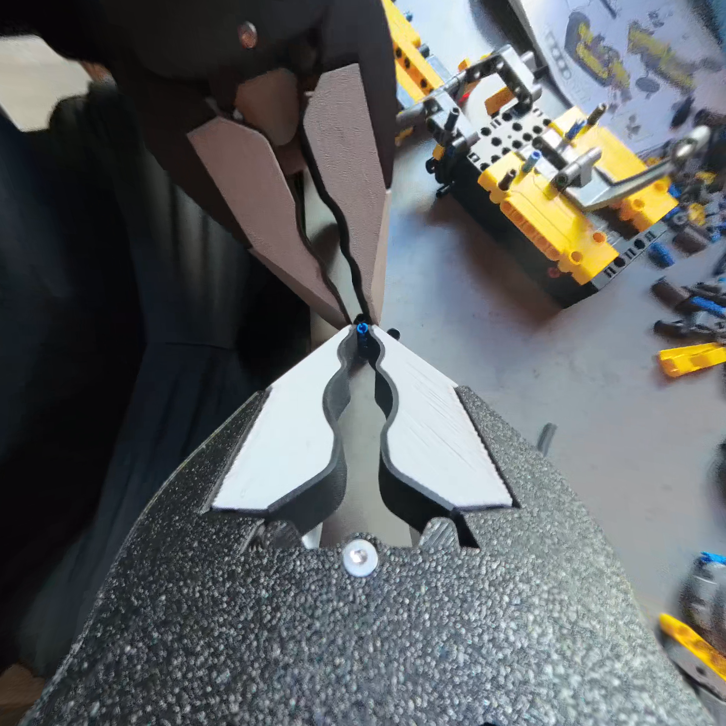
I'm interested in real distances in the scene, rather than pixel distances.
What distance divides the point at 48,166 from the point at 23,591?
0.852 feet

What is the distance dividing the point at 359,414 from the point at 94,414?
0.161 m

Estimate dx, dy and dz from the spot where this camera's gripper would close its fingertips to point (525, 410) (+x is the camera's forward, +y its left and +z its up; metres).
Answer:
(0.007, -0.086, -0.039)

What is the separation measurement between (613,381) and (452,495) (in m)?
0.154

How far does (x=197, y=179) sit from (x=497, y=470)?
136mm

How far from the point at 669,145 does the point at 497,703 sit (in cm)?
29.2

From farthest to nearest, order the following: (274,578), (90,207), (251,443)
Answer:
(90,207), (251,443), (274,578)

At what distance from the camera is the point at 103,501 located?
0.193 meters

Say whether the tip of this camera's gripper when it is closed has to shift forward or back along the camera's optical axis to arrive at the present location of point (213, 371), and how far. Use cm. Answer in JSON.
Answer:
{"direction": "forward", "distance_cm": 8.6}

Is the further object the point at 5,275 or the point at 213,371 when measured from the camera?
the point at 213,371

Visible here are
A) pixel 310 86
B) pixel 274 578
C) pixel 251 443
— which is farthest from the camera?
pixel 310 86

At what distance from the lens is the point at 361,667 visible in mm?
40

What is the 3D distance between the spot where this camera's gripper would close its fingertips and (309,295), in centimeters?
3.3

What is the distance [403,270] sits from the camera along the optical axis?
174 millimetres

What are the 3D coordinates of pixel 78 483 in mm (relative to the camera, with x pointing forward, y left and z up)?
(183, 171, -73)

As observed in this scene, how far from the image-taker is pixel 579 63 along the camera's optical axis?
204mm

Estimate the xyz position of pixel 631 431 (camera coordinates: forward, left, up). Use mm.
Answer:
(160, -141, -36)

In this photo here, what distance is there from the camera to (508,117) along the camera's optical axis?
16.8cm

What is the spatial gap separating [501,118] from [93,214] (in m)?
0.260

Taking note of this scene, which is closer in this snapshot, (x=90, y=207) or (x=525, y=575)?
(x=525, y=575)

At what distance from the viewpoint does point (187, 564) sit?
54 mm

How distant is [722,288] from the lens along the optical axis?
0.172m

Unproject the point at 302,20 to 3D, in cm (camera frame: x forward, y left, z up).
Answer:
(9.5, 1.9, 10.7)

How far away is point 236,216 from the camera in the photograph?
0.118m

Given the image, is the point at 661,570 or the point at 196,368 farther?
the point at 196,368

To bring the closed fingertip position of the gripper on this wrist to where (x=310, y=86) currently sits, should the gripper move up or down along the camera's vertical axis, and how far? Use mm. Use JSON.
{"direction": "up", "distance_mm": 89}

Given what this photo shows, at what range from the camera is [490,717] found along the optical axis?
3.7cm
